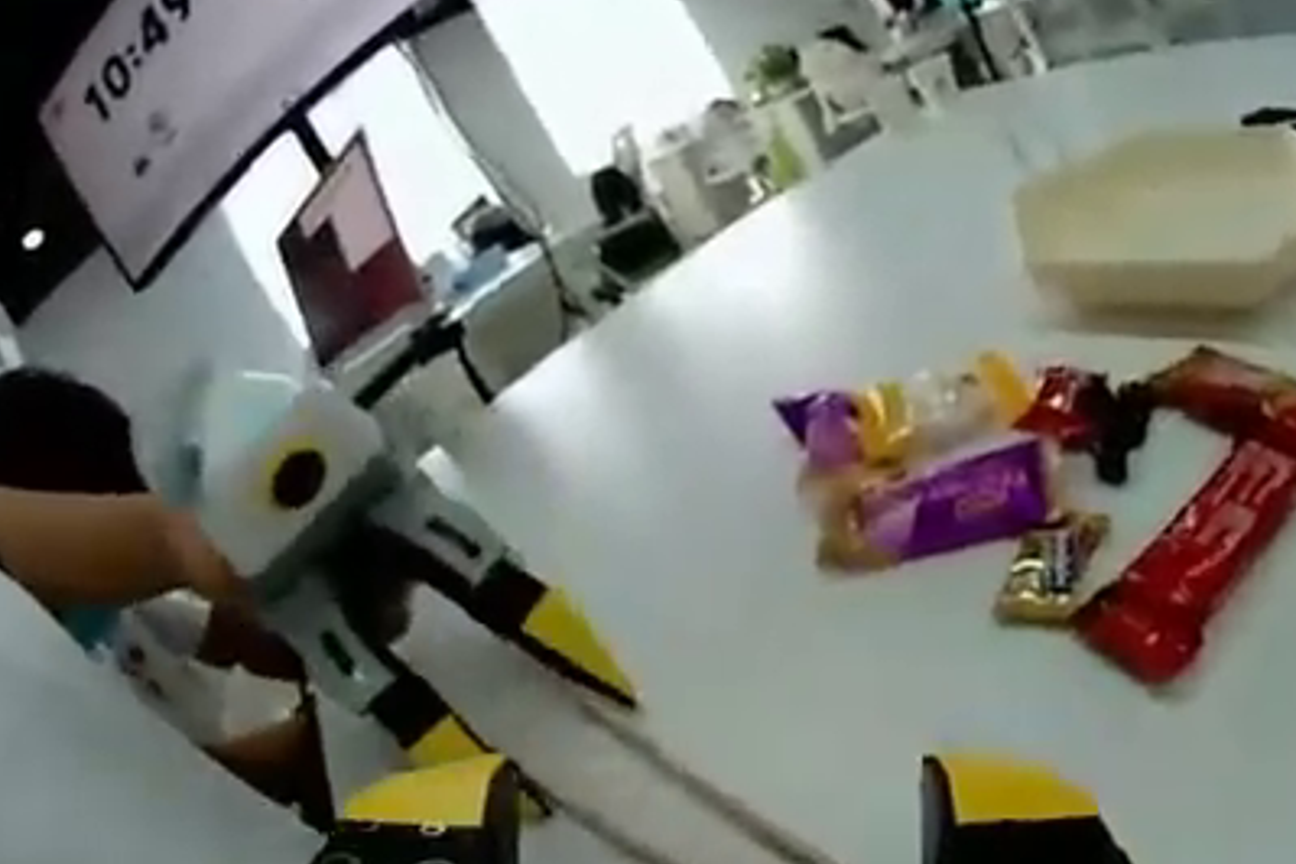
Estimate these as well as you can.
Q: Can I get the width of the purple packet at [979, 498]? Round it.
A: ~3 centimeters
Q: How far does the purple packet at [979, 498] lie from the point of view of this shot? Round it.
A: ~21 centimeters
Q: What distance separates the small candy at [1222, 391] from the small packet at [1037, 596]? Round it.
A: ~10 centimeters
